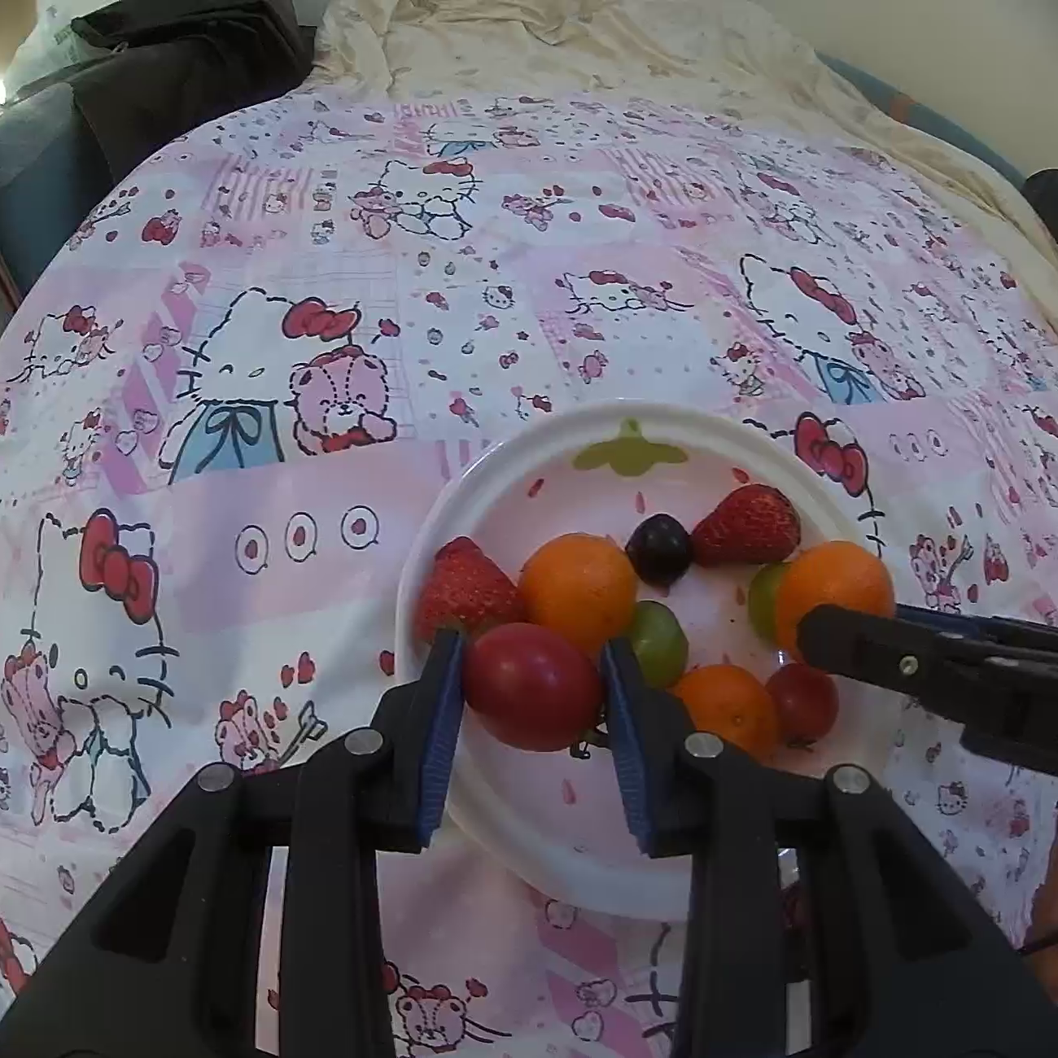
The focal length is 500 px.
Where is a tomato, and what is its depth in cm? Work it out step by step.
Location: (532, 686)
Endpoints: (473, 640), (582, 731)
Span in the image = √((582 − 473)² + (731 − 640)²) = 142 px
Physical span ≈ 3.2 cm
Depth = focal length × physical span / span in the image = 500 × 3.2 / 142 = 11.3 cm
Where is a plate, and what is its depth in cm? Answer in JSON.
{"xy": [520, 456], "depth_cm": 19.3}
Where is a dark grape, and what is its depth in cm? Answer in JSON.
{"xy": [660, 548], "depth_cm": 18.9}
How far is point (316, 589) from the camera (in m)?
0.17
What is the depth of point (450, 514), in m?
0.17
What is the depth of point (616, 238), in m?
0.30
